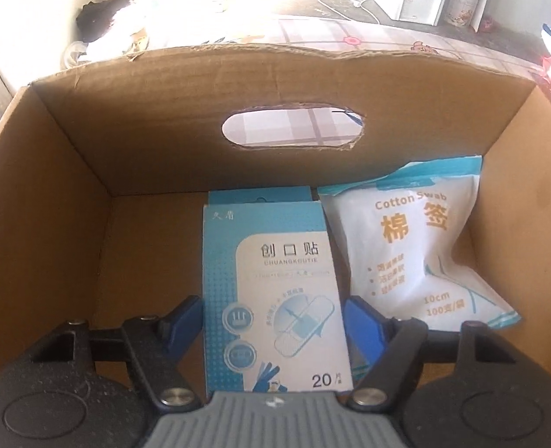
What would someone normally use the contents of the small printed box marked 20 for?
They are adhesive plasters, used to cover and protect small cuts and scrapes.
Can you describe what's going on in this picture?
The camera looks into an open brown cardboard box with a handle hole in its far side. Inside are a blue and white box of plasters and a white plastic packet with blue edges and orange characters. The dark fingers of a gripper reach in from the bottom of the view.
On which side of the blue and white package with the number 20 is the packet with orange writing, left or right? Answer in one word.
Right
Estimate depth: the surface at (452, 141). Measure in inches. Digits only.
7.0
From the blue plaster box at (271, 277), how far is the surface at (178, 64) in inches? Digits only.
4.7
